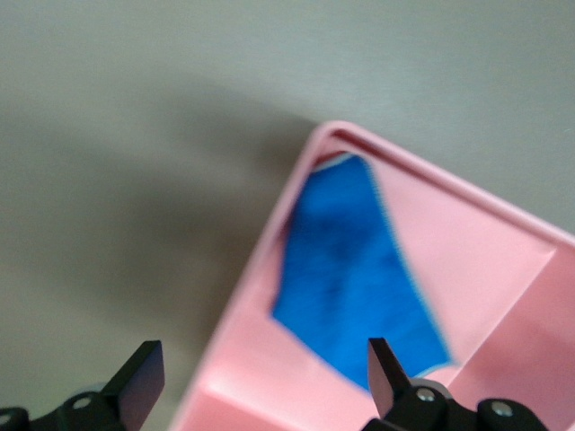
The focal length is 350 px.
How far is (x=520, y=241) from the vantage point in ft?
0.964

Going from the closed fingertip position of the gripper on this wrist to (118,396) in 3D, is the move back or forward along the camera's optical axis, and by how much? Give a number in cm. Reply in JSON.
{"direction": "back", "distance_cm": 5.2}

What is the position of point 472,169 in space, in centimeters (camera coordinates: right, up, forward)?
(14.9, 3.9, 28.3)

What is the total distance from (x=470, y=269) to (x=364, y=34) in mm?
216

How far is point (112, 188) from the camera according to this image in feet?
1.040

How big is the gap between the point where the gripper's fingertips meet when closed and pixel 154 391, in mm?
51

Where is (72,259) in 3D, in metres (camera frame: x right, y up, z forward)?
(-0.216, -0.043, 0.343)

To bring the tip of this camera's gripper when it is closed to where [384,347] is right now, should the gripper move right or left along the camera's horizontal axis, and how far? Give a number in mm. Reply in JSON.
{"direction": "right", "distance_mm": 48}

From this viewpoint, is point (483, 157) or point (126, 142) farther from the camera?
point (126, 142)

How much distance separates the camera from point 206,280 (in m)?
0.335

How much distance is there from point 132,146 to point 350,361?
0.281 meters

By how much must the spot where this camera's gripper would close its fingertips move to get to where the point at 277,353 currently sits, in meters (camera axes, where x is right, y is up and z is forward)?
(-0.002, -0.076, 0.181)

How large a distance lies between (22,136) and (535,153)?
17.30 inches

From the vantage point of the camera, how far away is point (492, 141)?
275 mm

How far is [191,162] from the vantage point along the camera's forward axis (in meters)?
0.303

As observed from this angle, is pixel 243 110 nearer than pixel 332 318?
Yes

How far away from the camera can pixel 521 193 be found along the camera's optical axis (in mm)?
286

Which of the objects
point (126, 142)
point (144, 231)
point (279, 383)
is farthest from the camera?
point (279, 383)

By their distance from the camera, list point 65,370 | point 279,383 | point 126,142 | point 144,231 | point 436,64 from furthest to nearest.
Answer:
1. point 65,370
2. point 279,383
3. point 144,231
4. point 126,142
5. point 436,64

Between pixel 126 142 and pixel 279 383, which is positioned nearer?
pixel 126 142

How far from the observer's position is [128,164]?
30.9cm

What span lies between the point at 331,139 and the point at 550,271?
219 mm

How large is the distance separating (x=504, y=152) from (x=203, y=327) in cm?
31.6

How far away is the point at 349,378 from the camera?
336mm

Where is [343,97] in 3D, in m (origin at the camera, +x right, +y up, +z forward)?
(0.043, 0.095, 0.275)

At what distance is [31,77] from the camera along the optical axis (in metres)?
0.293

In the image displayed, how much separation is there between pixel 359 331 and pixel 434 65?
23.4 cm
